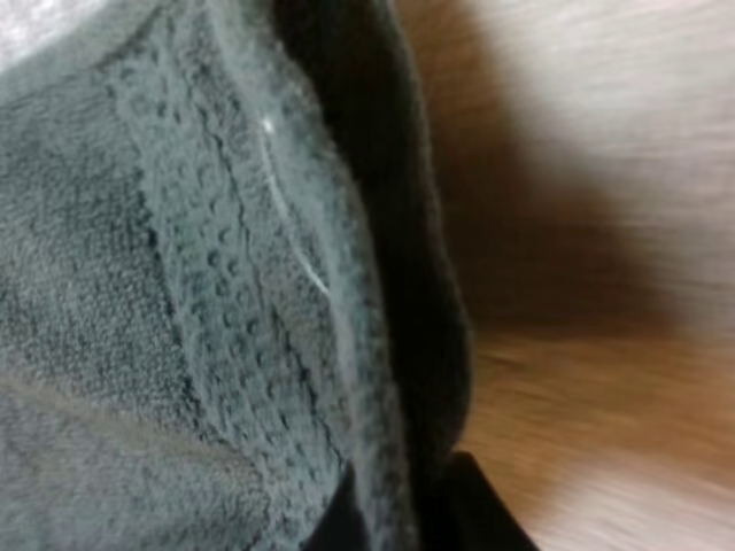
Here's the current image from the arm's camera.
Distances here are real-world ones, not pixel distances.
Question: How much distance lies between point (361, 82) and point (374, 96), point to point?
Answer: roughly 0.3 cm

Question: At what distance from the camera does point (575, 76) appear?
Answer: roughly 11.5 cm

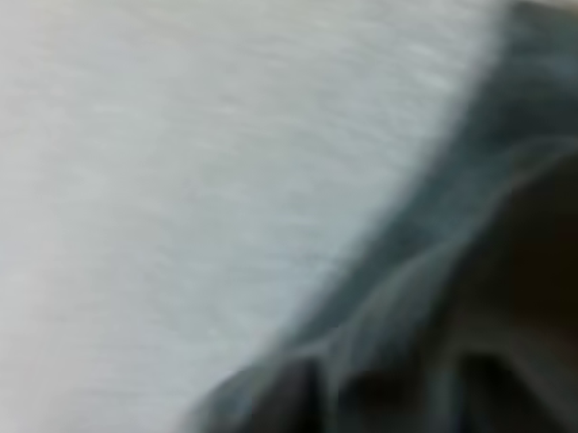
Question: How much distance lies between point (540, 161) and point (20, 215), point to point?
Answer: roughly 24.1 cm

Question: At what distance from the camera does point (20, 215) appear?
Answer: roughly 37.9 cm

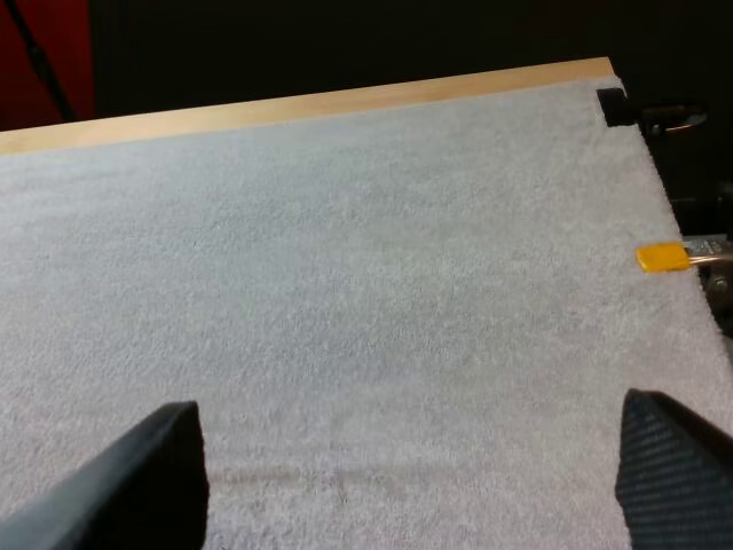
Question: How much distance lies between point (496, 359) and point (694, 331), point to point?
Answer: roughly 12.2 cm

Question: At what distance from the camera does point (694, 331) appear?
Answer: roughly 43.5 cm

